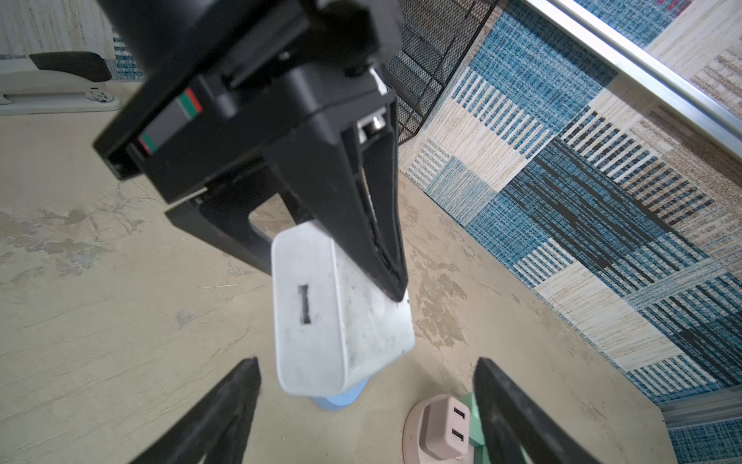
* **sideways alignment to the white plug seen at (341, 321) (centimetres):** 1 left
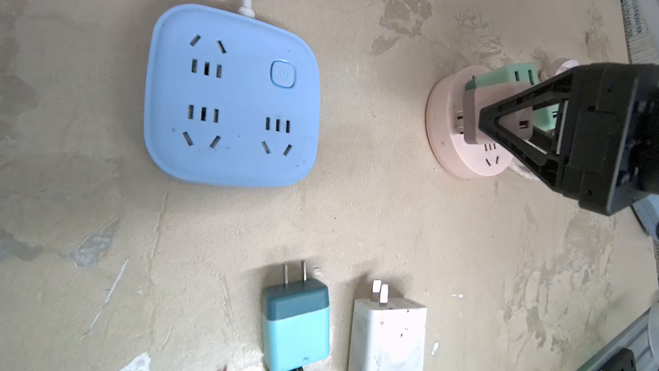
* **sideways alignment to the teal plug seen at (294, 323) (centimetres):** 5 left
